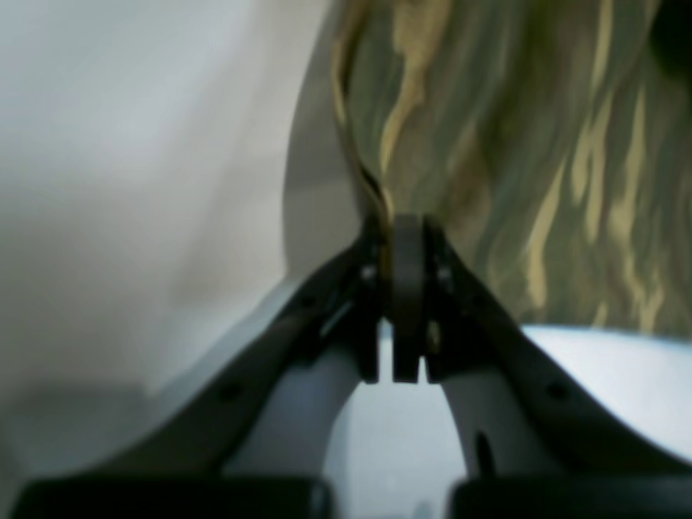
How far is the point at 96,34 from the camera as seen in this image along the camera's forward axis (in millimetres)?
131

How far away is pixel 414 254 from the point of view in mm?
100

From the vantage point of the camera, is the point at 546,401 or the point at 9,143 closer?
the point at 546,401

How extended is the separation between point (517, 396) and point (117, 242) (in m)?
0.13

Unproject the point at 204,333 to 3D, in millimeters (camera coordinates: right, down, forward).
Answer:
(-47, 25, 140)

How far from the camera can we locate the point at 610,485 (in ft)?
0.12

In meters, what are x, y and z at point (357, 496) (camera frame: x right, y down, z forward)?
(0.005, 0.091, 0.150)

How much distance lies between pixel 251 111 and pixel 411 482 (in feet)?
0.50

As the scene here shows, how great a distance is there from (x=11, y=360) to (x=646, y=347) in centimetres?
24.6

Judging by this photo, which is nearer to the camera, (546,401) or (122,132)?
(546,401)

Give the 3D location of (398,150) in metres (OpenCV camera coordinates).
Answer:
(0.019, -0.038, 0.135)

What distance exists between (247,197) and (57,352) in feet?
0.24

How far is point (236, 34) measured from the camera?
14.1cm

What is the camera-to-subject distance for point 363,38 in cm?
13.4

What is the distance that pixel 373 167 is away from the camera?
133mm

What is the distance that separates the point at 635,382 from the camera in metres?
0.17

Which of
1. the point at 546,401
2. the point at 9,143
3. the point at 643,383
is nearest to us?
the point at 546,401

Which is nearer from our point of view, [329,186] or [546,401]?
[546,401]

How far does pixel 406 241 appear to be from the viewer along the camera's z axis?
103mm

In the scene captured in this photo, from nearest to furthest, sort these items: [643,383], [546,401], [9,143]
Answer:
[546,401]
[9,143]
[643,383]

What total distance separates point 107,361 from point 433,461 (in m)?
0.12

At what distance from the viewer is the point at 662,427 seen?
179 mm
